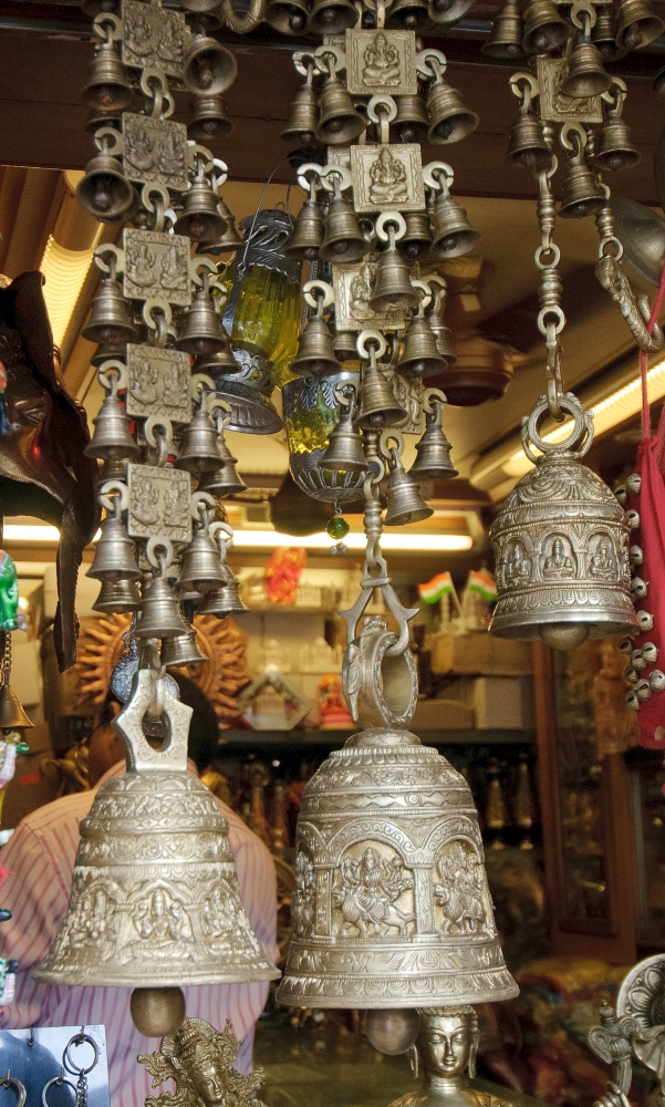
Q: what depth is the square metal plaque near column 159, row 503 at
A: The square metal plaque near column 159, row 503 appears at a camera distance of 112.9cm.
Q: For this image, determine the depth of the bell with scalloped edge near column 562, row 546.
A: The bell with scalloped edge near column 562, row 546 is at a depth of 121.6cm.
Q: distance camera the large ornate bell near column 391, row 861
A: The camera is separated from the large ornate bell near column 391, row 861 by 111.4cm.
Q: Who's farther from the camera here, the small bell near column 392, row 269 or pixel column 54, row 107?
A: Between the small bell near column 392, row 269 and pixel column 54, row 107, the greater distance from the camera belongs to pixel column 54, row 107.
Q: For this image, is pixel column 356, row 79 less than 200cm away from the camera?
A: Yes
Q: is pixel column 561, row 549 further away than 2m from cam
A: No
